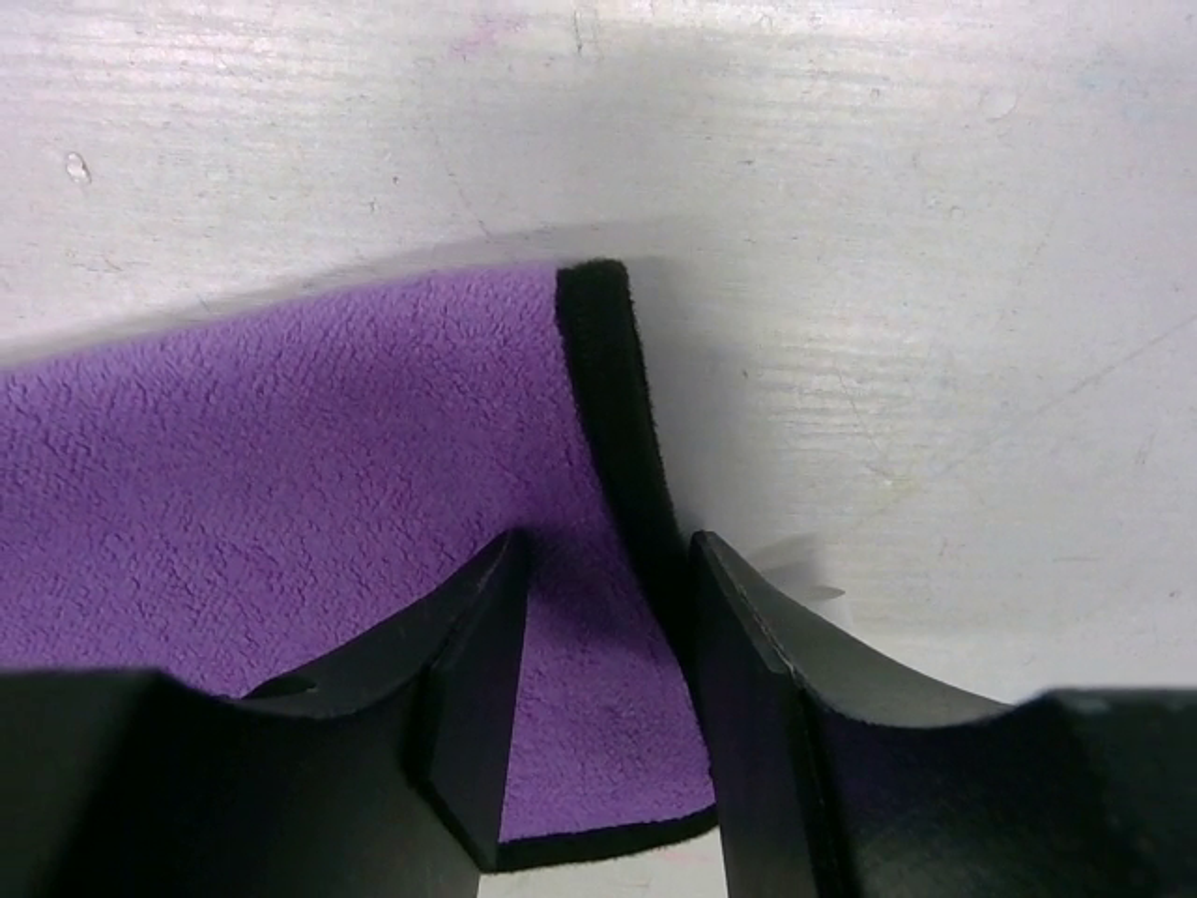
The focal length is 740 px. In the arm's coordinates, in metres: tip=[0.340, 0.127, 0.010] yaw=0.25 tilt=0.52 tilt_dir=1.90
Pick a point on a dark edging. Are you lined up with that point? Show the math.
Dark edging: pixel (618, 403)
Going straight down, the gripper lands at: (606, 549)
Offset right in the image ~ 0.002 m
Offset up in the image ~ 0.033 m
Image right, in the arm's axes = (cos(yaw), sin(yaw)) = (cos(0.25), sin(0.25)) = (0.969, 0.247)
Image up, in the arm's axes = (-sin(yaw), cos(yaw)) = (-0.247, 0.969)
Move = offset right * image right + offset up * image up = 0.002 * (0.969, 0.247) + 0.033 * (-0.247, 0.969) = (-0.006, 0.032) m
Target = tip + move = (0.340, 0.127) + (-0.006, 0.032) = (0.334, 0.159) m
Length of the move = sqrt((-0.006)**2 + 0.032**2) = 0.033 m
Lined up (within 0.02 m)? 0.033 >= 0.02, so no
